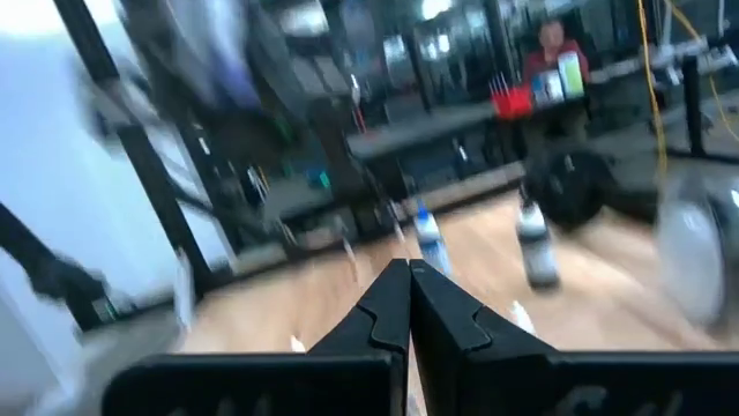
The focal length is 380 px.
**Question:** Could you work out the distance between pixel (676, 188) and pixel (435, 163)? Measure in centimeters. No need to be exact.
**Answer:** Around 309 centimeters.

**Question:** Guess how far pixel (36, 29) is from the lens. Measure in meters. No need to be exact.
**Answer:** Around 2.42 meters.

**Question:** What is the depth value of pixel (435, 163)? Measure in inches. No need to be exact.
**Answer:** Around 133 inches.

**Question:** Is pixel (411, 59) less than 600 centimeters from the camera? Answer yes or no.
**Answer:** Yes.

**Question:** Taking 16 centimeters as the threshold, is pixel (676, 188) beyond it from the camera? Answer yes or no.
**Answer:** Yes.

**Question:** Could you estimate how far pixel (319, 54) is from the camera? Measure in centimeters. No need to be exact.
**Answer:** Around 30 centimeters.

